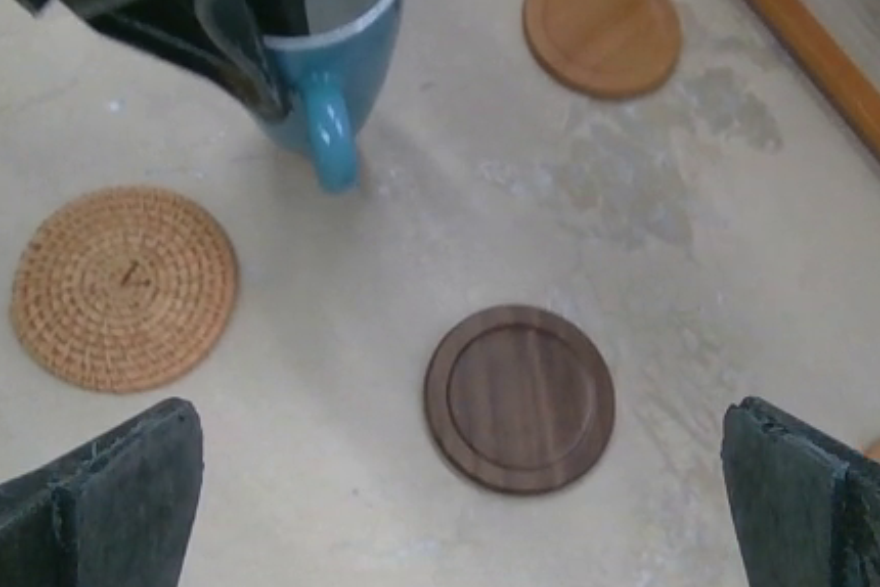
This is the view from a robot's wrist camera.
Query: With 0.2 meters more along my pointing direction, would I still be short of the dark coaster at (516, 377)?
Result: No.
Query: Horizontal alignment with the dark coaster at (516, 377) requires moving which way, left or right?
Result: right
